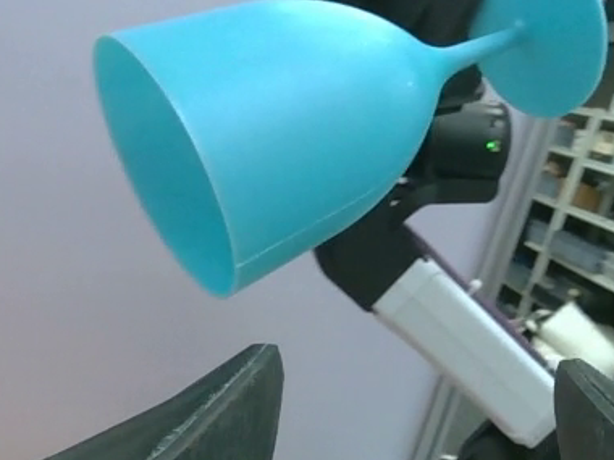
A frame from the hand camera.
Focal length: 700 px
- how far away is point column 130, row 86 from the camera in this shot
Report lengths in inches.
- ~8.9 inches
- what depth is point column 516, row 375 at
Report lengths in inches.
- ~19.4 inches
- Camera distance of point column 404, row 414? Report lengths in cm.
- ~90.0 centimeters
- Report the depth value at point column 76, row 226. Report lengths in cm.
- ~73.6 centimeters
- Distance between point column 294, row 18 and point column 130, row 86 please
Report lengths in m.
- ~0.054 meters
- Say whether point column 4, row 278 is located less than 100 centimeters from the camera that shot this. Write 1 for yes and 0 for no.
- 1
